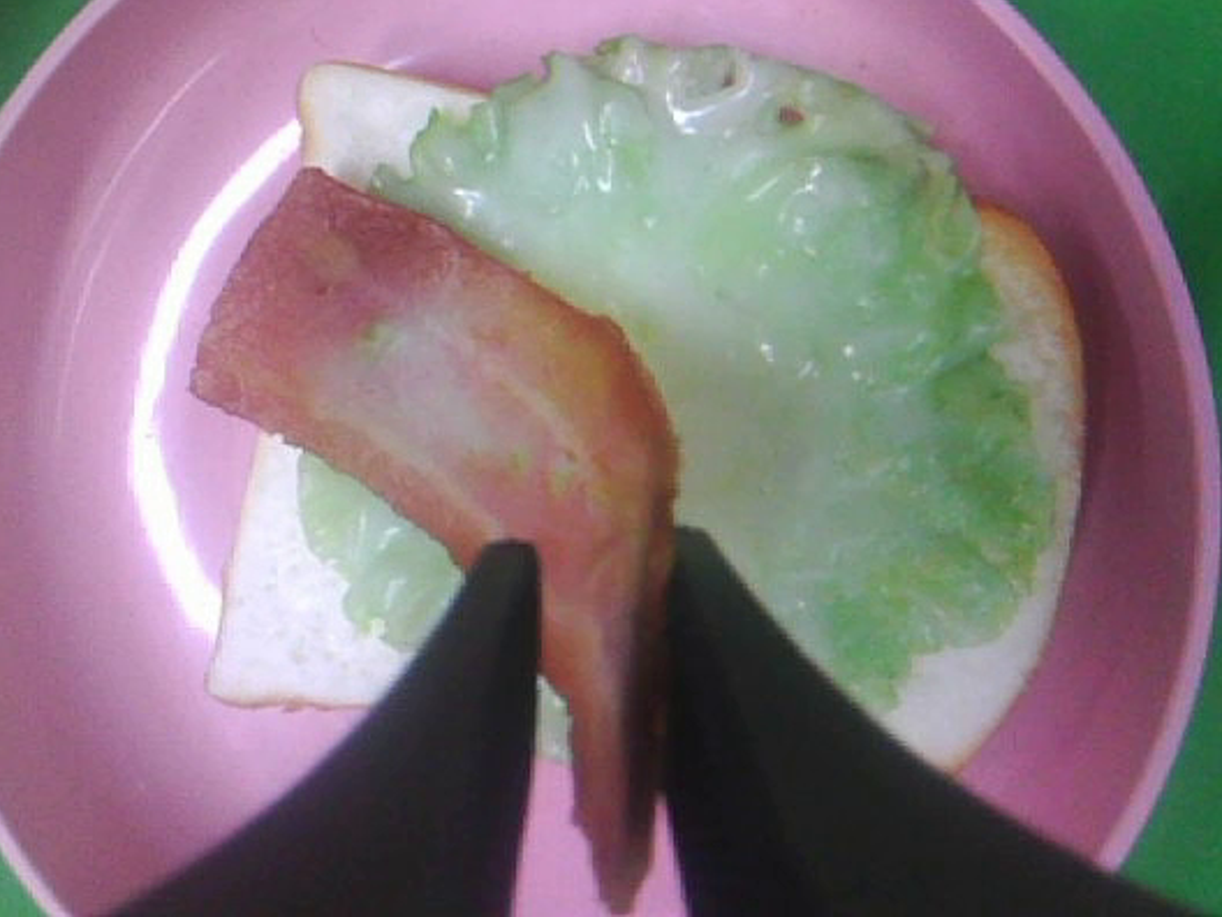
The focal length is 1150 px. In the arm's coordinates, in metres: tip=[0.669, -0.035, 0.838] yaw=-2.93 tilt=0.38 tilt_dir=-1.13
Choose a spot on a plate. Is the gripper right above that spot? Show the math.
Plate: at (68, 489)
Spot straight below the gripper: (576, 620)
Gap right in the picture ≈ -0.096 m
Gap up in the picture ≈ 0.002 m
Picture right, in the arm's axes = (cos(yaw), sin(yaw)) = (cos(-2.93), sin(-2.93)) = (-0.978, -0.210)
Picture up, in the arm's axes = (-sin(yaw), cos(yaw)) = (0.210, -0.978)
Move = gap right * picture right + gap up * picture up = -0.096 * (-0.978, -0.210) + 0.002 * (0.210, -0.978) = (0.094, 0.018) m
Target = tip + move = (0.669, -0.035) + (0.094, 0.018) = (0.763, -0.017) m
Distance to move = sqrt(0.094^2 + 0.018^2) = 0.096 m
Lined up (within 0.02 m)? 0.096 >= 0.02, so no
